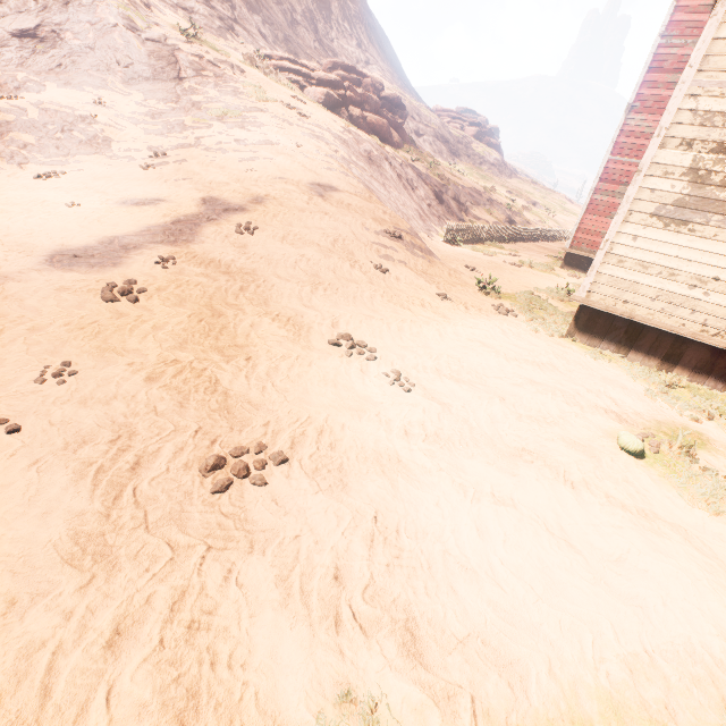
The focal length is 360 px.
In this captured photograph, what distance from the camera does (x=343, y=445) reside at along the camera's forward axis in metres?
3.97

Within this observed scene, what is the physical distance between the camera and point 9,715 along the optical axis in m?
1.79

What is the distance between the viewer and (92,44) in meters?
15.9

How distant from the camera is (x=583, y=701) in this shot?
235cm

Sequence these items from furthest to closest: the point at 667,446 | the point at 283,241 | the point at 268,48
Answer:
the point at 268,48 > the point at 283,241 > the point at 667,446

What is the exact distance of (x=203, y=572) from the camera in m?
2.53

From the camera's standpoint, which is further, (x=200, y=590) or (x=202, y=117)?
(x=202, y=117)

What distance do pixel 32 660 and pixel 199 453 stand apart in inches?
66.1

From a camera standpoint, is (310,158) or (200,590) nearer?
(200,590)

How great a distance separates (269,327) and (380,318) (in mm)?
2353

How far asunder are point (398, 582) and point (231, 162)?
14.2 metres

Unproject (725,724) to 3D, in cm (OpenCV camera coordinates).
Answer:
(234, 234, 235)

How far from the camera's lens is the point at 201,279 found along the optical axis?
23.0 feet

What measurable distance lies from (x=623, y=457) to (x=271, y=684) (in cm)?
489

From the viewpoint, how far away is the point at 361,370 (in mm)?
5465

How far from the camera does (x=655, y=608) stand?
3.02 metres

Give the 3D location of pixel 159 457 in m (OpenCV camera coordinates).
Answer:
(-1.88, 0.87, 3.34)

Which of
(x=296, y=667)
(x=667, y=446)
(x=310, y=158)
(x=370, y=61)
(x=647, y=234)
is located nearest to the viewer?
(x=296, y=667)

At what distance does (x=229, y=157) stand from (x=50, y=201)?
19.3 ft

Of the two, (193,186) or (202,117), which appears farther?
(202,117)

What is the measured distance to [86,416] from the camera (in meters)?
3.57

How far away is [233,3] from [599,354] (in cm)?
3887

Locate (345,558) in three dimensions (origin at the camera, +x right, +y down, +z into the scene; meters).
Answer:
(-0.14, 1.54, 2.86)
